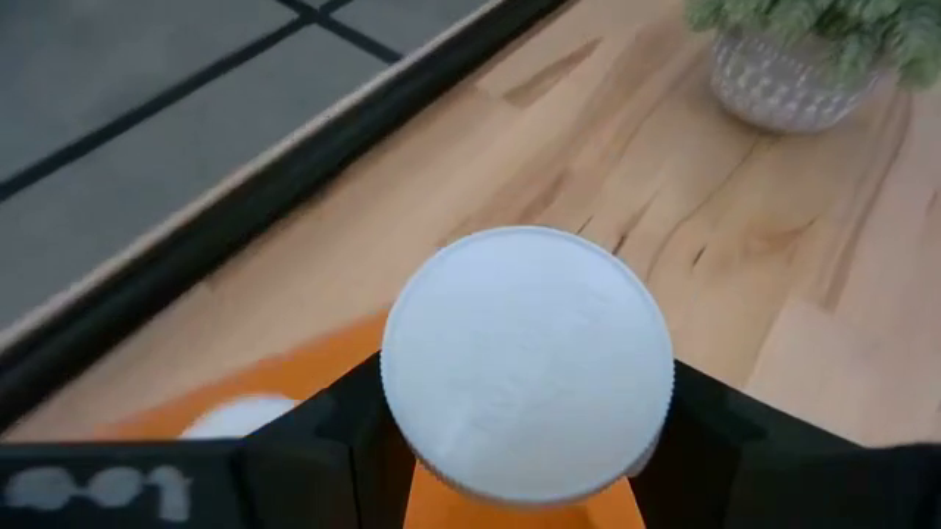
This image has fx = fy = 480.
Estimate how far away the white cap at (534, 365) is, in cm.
7.2
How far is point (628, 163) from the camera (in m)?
0.28
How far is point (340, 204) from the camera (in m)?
0.26
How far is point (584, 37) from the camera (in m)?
0.35
